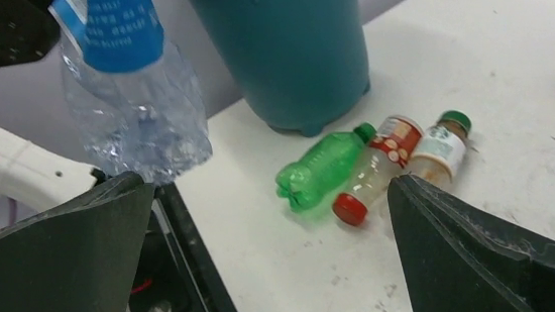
1. Turned upside down by a half turn, would the image show the dark-capped bottle at (441, 147) in its left half?
yes
2. To move the dark-capped bottle at (441, 147) farther from the frame's centre, would a right or left pan of the camera help?
left
3. From the wrist camera's view, which side of the green bottle at (318, 175) faces toward the gripper: left or right?
left
